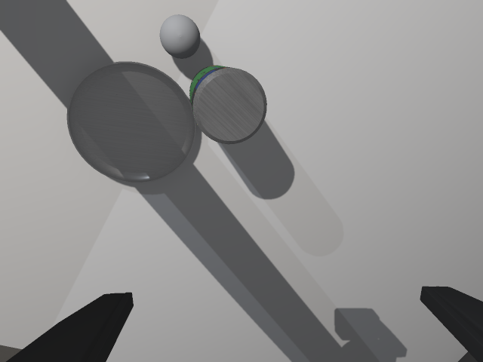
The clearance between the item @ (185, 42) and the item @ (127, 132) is 21 mm.
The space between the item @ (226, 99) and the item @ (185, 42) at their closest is 19 mm.
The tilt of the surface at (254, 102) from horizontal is 0°.
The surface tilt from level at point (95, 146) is 0°.
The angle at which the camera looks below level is 65°.
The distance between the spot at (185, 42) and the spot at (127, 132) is 131 mm.
